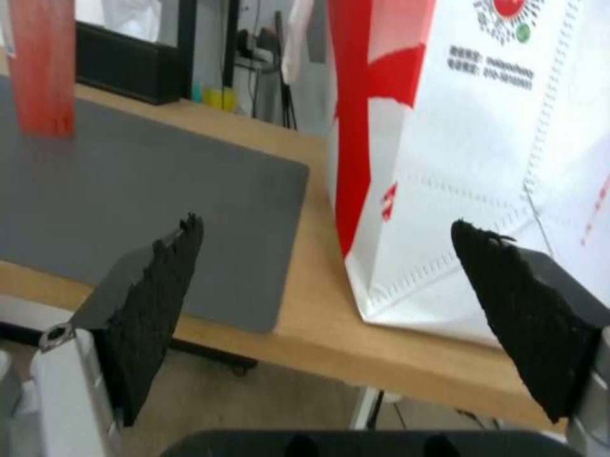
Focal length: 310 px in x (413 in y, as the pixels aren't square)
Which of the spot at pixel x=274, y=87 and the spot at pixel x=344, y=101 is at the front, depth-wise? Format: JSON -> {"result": "spot at pixel x=344, y=101"}
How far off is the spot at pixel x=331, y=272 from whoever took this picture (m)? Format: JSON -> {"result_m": 0.306}
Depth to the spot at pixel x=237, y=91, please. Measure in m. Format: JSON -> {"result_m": 1.791}
